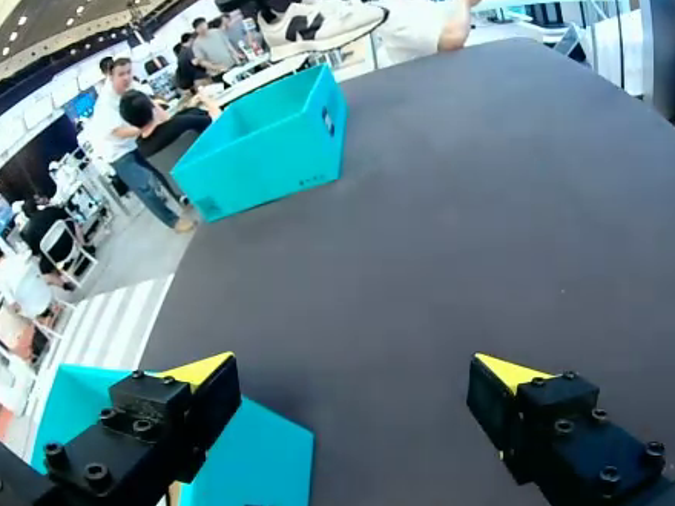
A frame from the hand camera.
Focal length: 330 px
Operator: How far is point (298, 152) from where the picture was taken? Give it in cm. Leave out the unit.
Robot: 52.0
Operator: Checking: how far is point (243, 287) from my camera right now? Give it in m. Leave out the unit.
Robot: 0.461
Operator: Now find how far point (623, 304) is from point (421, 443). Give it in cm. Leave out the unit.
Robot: 23.1
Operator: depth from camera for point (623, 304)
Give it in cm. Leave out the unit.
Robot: 21.8
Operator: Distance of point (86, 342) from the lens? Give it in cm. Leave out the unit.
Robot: 210.3
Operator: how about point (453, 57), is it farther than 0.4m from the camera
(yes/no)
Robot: yes
